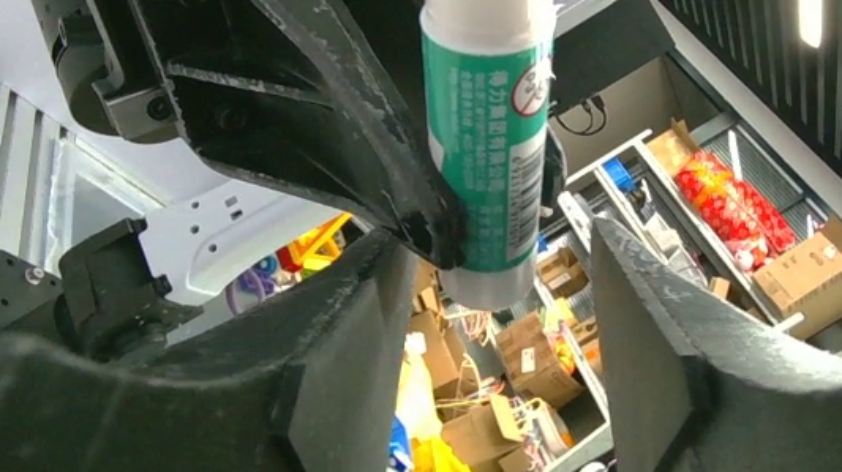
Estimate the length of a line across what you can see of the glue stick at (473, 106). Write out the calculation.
Real size ~ 1.8 cm
Endpoints: (428, 106), (547, 106)
Size in the image = 547 - 428 = 119 px
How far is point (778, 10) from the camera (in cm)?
395.2
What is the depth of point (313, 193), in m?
0.141
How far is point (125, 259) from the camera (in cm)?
45.4
